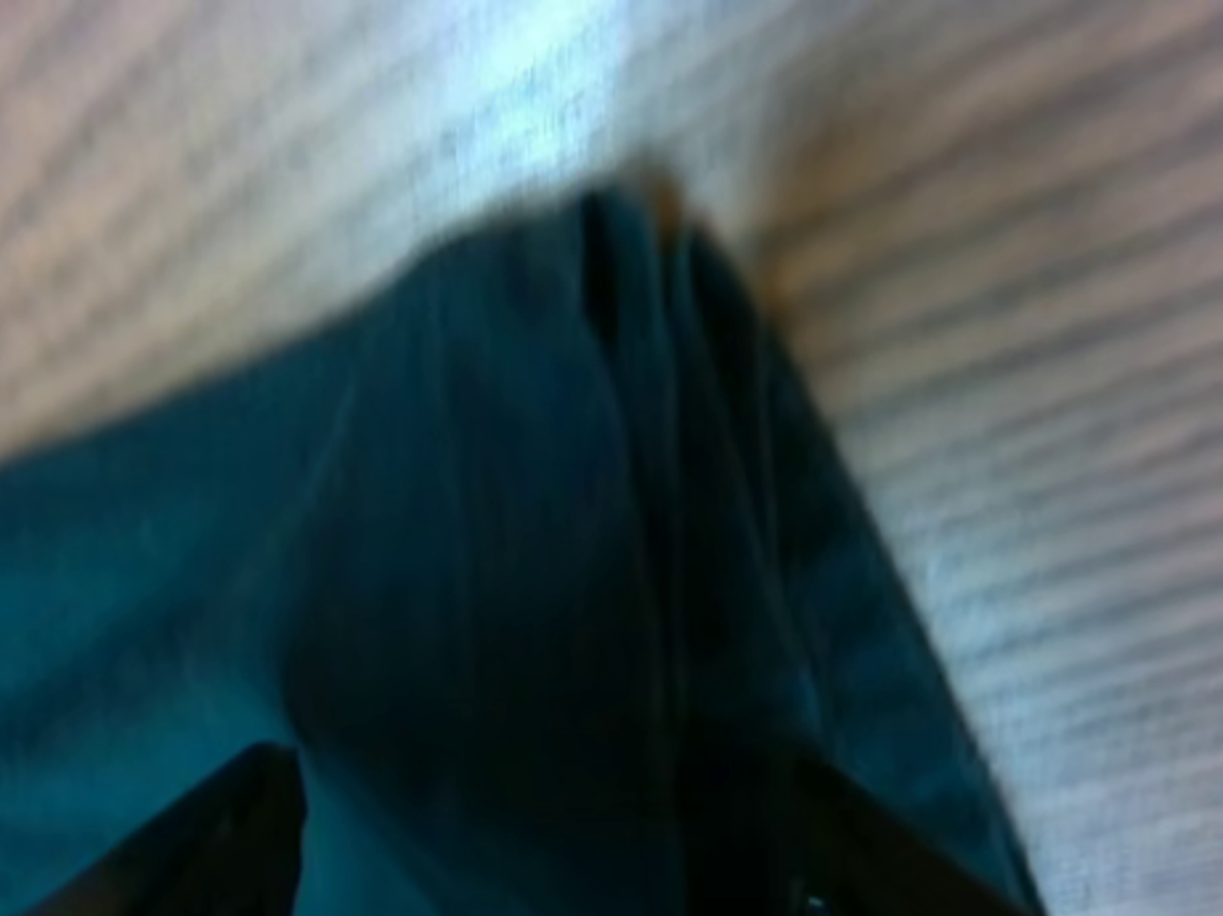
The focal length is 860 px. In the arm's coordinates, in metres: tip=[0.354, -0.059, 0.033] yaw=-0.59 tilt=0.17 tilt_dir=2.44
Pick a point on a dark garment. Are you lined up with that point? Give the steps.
Dark garment: pixel (470, 556)
Going straight down, the gripper lands at: (567, 613)
Offset right in the image: about -0.015 m
Offset up in the image: about 0.008 m
Image right, in the arm's axes = (cos(yaw), sin(yaw)) = (cos(-0.59), sin(-0.59)) = (0.831, -0.556)
Image up, in the arm's axes = (-sin(yaw), cos(yaw)) = (0.556, 0.831)
Move = offset right * image right + offset up * image up = -0.015 * (0.831, -0.556) + 0.008 * (0.556, 0.831) = (-0.008, 0.015) m
Goal = tip + move = (0.354, -0.059) + (-0.008, 0.015) = (0.346, -0.044) m
Distance to move = sqrt((-0.008)^2 + 0.015^2) = 0.017 m
Lined up (within 0.02 m)? 0.017 < 0.02, so yes
